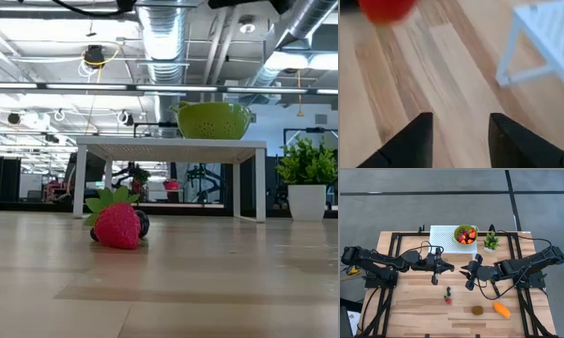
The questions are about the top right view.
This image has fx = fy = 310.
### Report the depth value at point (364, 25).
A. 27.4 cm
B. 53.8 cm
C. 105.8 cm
B

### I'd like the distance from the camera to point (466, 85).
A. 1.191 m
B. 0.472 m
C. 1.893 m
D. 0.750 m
B

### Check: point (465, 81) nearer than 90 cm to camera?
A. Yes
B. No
A

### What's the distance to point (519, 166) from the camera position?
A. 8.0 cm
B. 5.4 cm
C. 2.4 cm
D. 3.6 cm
A

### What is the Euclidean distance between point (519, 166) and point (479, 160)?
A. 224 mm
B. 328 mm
B

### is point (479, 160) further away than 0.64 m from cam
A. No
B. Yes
A

